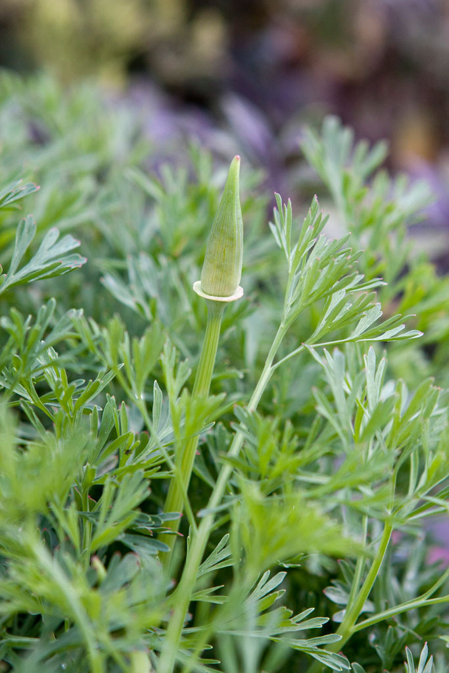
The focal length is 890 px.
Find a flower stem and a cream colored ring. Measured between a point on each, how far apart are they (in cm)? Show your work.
Flower stem: at (192, 443), depth: about 17.9 cm
Cream colored ring: at (217, 299), depth: about 17.9 cm
Difference in the image plane: about 2.9 cm
Depth difference = 17.9 - 17.9 = 0.0 cm
Distance = sqrt(difference in the image plane^2 + depth difference^2) = sqrt(2.9^2 + 0.0^2) = 2.9 cm
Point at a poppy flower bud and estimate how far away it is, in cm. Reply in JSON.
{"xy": [225, 243], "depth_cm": 17.6}
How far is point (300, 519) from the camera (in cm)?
15.3
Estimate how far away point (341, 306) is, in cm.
18.0
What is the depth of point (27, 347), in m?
0.173
